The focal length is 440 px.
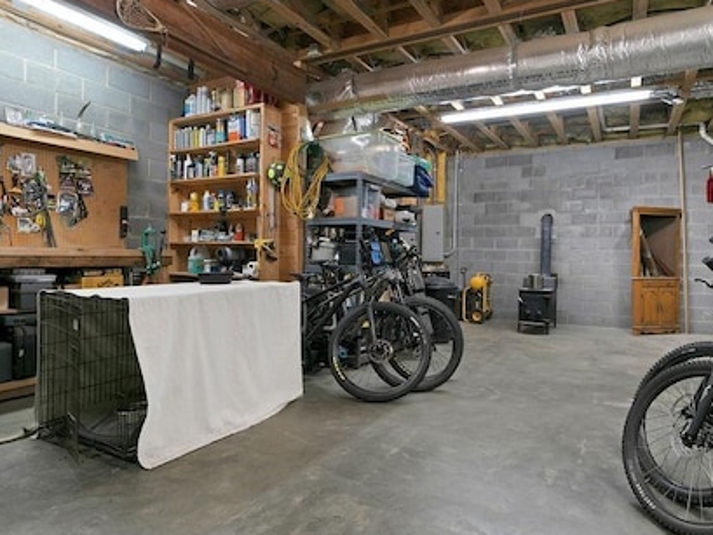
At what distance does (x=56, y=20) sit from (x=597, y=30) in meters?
4.50

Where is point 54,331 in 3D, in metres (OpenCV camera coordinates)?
(-1.61, 0.35, 2.69)

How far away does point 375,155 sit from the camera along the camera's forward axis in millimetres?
4552

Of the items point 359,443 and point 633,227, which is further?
point 633,227

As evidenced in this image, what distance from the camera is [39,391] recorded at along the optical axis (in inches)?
110

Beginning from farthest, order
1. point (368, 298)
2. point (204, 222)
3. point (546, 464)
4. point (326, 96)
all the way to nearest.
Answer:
1. point (204, 222)
2. point (326, 96)
3. point (368, 298)
4. point (546, 464)

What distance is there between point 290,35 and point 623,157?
5.05 meters

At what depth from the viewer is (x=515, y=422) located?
8.84 feet

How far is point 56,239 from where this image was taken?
4370 mm

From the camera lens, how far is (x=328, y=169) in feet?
14.9

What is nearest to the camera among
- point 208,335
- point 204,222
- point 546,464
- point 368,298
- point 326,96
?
point 546,464

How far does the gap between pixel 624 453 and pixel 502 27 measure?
3.29 m

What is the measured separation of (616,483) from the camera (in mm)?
1924

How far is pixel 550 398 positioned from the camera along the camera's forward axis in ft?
10.3

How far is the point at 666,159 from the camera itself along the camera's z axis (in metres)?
5.88

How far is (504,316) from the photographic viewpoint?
23.7 ft

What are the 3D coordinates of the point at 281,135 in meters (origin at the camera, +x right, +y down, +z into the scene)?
(-0.72, -1.35, 4.60)

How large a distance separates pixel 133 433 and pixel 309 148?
9.79ft

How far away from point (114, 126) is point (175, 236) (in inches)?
48.2

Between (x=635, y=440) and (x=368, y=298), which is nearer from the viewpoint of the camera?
(x=635, y=440)

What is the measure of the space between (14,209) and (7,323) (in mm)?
1161

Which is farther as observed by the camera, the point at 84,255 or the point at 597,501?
the point at 84,255

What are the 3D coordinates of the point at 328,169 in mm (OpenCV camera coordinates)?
(-243, -993, 4527)
